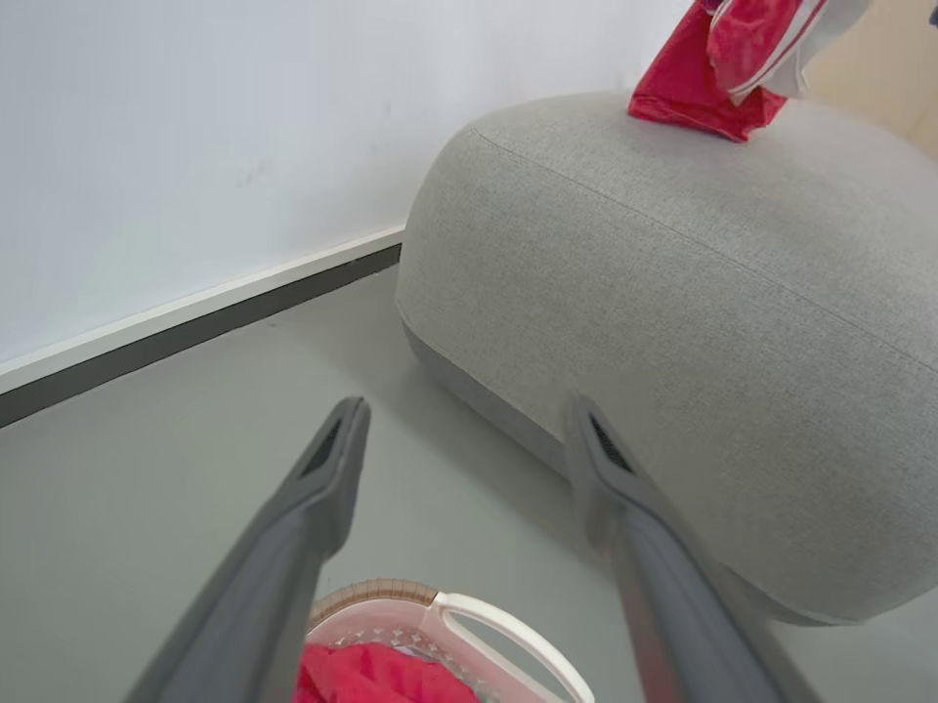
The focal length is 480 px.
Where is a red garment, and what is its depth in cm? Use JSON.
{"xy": [681, 99], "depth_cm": 42.7}
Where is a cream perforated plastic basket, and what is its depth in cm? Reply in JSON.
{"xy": [390, 611], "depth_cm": 30.2}
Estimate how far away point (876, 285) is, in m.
0.326
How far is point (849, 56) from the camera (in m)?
1.146
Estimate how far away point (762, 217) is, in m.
0.359
